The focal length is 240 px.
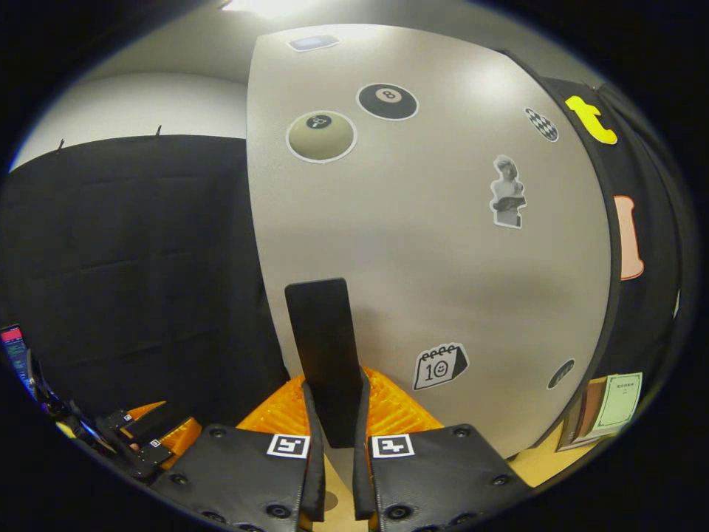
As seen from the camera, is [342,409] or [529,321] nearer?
[342,409]

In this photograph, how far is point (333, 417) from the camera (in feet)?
0.366

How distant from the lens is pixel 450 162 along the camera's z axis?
6.25 inches

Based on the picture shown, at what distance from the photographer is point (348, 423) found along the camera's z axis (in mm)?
112

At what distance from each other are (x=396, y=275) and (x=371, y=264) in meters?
0.020

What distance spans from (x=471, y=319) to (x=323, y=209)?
14.4 cm

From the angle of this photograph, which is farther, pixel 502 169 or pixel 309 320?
pixel 502 169

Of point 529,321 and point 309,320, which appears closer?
point 309,320

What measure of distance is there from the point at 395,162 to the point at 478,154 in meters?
0.079

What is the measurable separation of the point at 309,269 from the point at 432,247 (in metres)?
0.088

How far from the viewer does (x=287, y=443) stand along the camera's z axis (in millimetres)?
57

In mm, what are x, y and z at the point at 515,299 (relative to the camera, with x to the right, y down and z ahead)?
(137, 31, 164)

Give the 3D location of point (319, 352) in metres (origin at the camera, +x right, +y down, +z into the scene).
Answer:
(-0.018, 0.052, 0.116)

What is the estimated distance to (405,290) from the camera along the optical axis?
0.160 m

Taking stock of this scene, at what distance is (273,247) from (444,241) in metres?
0.121

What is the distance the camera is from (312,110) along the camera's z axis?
14.8 centimetres

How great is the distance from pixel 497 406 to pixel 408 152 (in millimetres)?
280

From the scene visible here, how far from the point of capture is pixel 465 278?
0.162 metres

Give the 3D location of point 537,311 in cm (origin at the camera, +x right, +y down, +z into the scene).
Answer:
(16.4, 4.4, 16.0)

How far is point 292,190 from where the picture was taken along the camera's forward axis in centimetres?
15.1

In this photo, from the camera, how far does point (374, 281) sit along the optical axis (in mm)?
158
